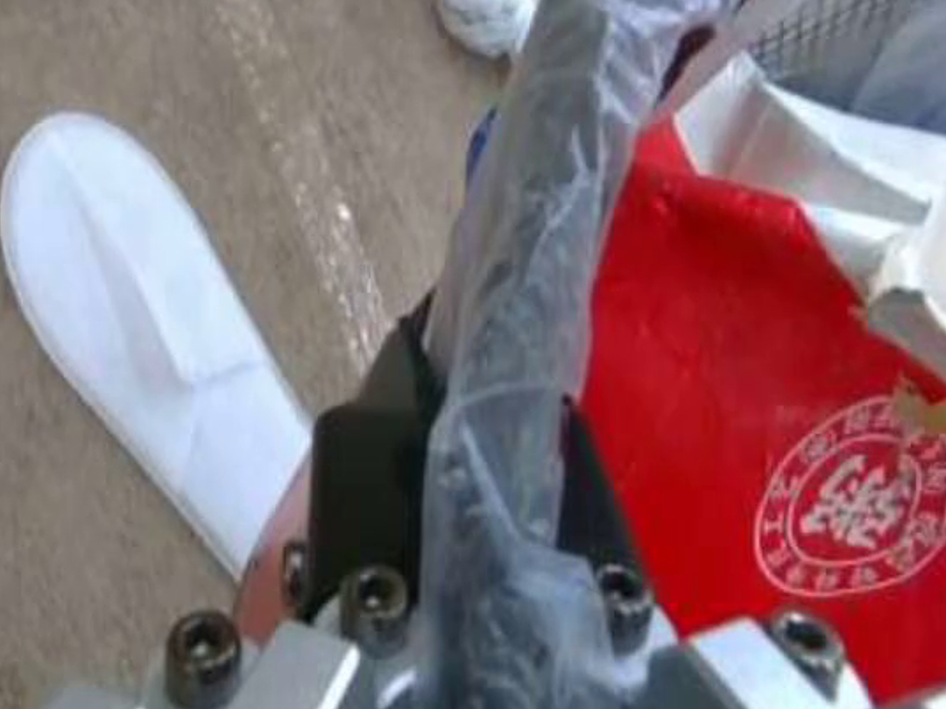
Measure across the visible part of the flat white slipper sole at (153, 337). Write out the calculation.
True size ≈ 10.5 cm
Endpoints: (76, 393), (230, 283)
Size in the image = √((230 − 76)² + (393 − 283)²) = 189 px
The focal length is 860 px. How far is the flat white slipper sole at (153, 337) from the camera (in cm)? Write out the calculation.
Depth = focal length × true size / size in the image = 860 × 10.5 / 189 = 47.8 cm
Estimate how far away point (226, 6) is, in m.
0.573
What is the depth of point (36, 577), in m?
0.421
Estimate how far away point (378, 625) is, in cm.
9.4
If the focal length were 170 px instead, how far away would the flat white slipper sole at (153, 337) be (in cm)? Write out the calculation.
Depth = focal length × true size / size in the image = 170 × 10.5 / 189 = 9.4 cm
